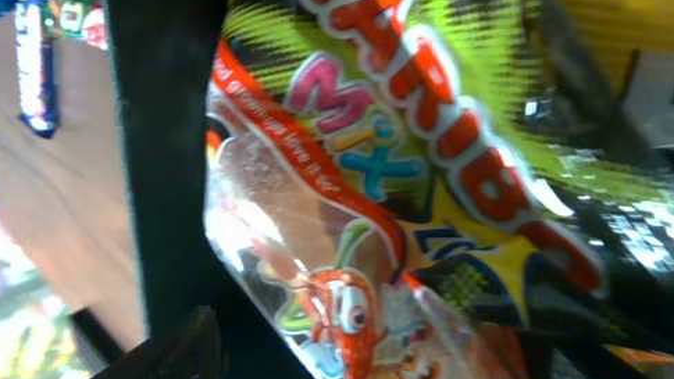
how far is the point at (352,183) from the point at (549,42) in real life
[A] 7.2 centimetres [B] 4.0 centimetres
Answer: B
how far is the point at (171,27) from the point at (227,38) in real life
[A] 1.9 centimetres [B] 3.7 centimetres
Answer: A
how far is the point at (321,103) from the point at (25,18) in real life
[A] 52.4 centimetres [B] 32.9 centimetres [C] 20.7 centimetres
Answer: B
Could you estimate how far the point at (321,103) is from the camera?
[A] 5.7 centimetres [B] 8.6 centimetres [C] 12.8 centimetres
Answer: B
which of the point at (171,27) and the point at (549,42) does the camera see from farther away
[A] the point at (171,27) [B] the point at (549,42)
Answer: A
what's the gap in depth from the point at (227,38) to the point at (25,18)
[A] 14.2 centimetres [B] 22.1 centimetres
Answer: B
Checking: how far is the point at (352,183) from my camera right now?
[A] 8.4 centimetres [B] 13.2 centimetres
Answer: A
